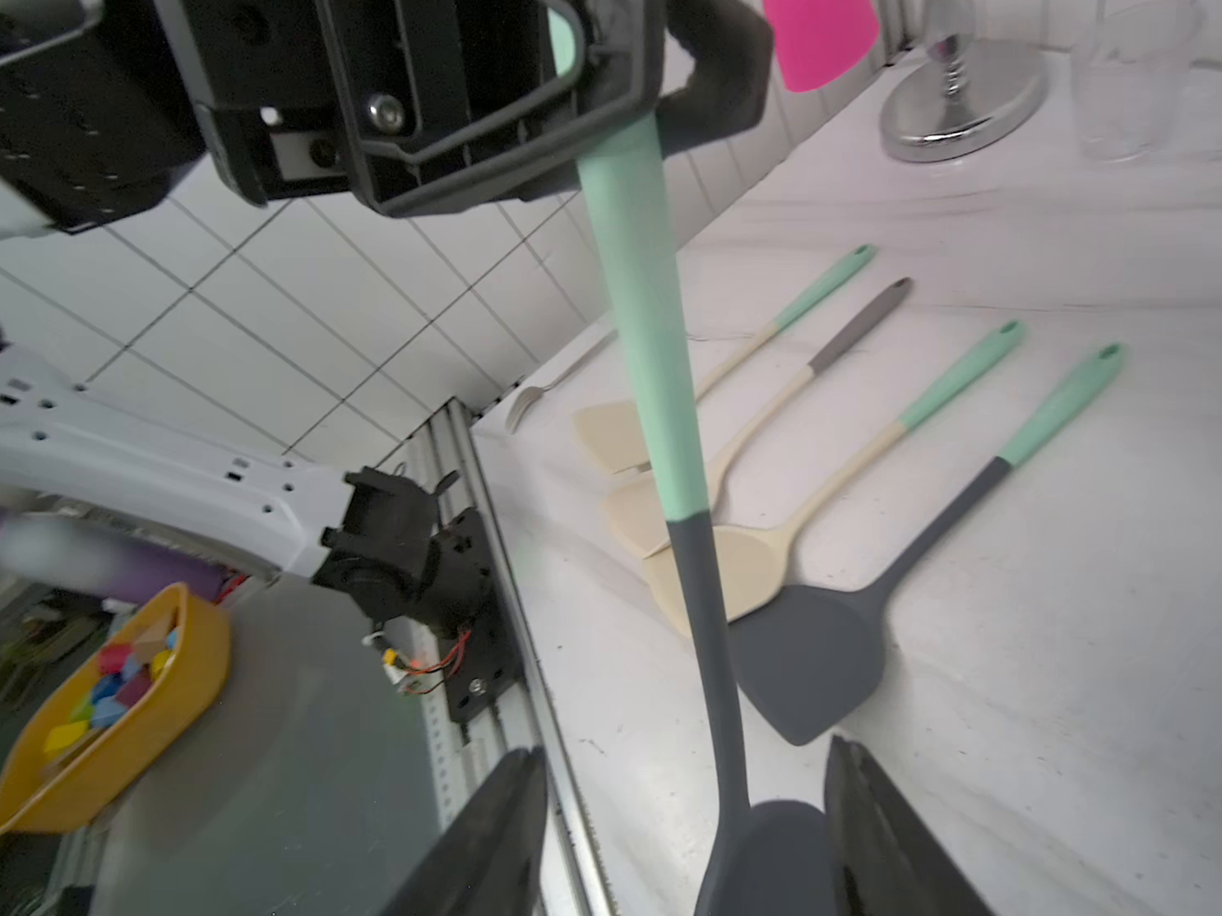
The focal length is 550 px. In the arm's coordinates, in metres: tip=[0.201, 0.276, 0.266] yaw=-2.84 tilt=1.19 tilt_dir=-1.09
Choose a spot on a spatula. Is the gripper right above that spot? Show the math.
Spatula: pixel (754, 552)
Going straight down, the gripper lands at: (888, 891)
Gap right in the picture ≈ -0.050 m
Gap up in the picture ≈ 0.183 m
Picture right, in the arm's axes = (cos(yaw), sin(yaw)) = (cos(-2.84), sin(-2.84)) = (-0.955, -0.297)
Picture up, in the arm's axes = (-sin(yaw), cos(yaw)) = (0.297, -0.955)
Move = gap right × picture right + gap up × picture up = -0.050 × (-0.955, -0.297) + 0.183 × (0.297, -0.955) = (0.102, -0.160) m
New position = tip + move = (0.201, 0.276) + (0.102, -0.160) = (0.303, 0.116) m
Length of the move = √(0.102² + (-0.160)²) = 0.190 m
Lined up (within 0.02 m)? 0.190 ≥ 0.02, so no
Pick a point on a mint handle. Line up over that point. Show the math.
Mint handle: pixel (1094, 373)
Going straight down, the gripper lands at: (888, 891)
Gap right in the picture ≈ 0.187 m
Gap up in the picture ≈ 0.248 m
Picture right, in the arm's axes = (cos(yaw), sin(yaw)) = (cos(-2.84), sin(-2.84)) = (-0.955, -0.297)
Picture up, in the arm's axes = (-sin(yaw), cos(yaw)) = (0.297, -0.955)
Move = gap right × picture right + gap up × picture up = 0.187 × (-0.955, -0.297) + 0.248 × (0.297, -0.955) = (-0.105, -0.292) m
New position = tip + move = (0.201, 0.276) + (-0.105, -0.292) = (0.096, -0.016) m
Length of the move = √((-0.105)² + (-0.292)²) = 0.310 m
Lined up already (within 0.02 m)? 0.310 ≥ 0.02, so no
